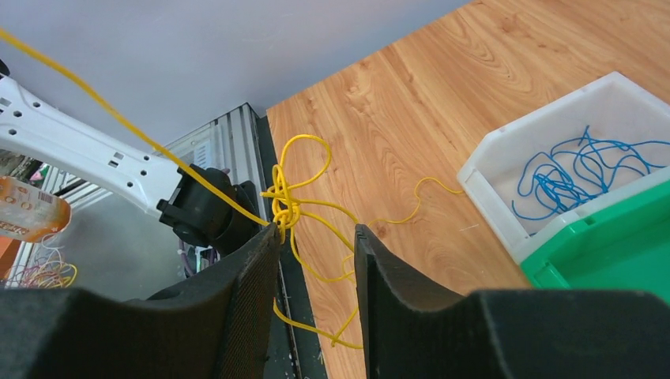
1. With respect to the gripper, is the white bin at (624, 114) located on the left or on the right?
Right!
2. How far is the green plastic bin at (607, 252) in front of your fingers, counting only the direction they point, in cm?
8.3 centimetres ahead.
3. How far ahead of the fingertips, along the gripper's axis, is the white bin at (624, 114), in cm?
19.5 centimetres or so.
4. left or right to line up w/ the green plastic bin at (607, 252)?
Should be right.
